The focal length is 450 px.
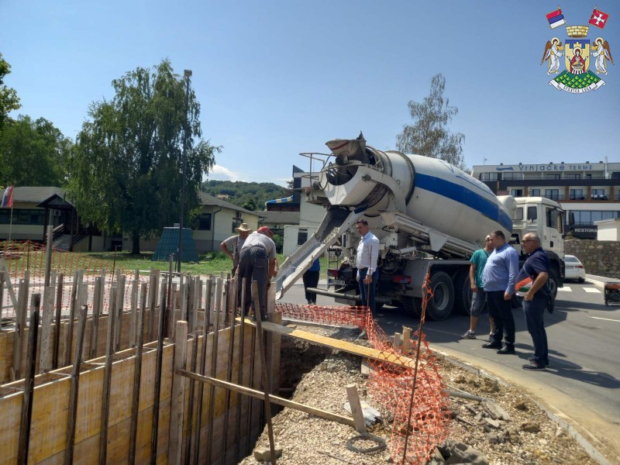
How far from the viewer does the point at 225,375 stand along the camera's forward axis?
4.92 m

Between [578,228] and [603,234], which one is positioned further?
[578,228]

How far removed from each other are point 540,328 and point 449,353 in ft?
4.43

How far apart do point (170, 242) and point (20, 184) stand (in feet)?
124

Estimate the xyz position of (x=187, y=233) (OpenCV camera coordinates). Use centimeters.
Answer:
(-701, 7, 2572)

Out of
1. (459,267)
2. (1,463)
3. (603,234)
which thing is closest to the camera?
(1,463)

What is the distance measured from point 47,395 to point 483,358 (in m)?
5.54

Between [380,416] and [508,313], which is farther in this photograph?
[508,313]

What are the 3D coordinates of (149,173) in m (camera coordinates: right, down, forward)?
(-10.68, -3.91, 30.09)

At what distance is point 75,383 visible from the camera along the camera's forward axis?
3.17 meters

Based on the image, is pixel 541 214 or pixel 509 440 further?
pixel 541 214

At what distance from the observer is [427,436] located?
11.0ft

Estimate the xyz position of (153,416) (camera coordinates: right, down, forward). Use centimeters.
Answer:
(-135, 159, 390)

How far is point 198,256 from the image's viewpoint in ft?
95.4

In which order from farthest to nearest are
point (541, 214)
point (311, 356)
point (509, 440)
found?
point (541, 214) → point (311, 356) → point (509, 440)

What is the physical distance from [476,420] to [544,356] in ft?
8.44

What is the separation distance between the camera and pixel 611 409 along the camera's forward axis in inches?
182

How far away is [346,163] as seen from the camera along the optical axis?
29.6 feet

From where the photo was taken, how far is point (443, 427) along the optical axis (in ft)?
11.7

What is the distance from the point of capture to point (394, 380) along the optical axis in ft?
14.2

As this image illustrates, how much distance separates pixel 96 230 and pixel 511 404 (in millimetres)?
36421

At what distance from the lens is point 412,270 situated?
30.7 feet

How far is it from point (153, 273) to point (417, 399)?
8.93ft
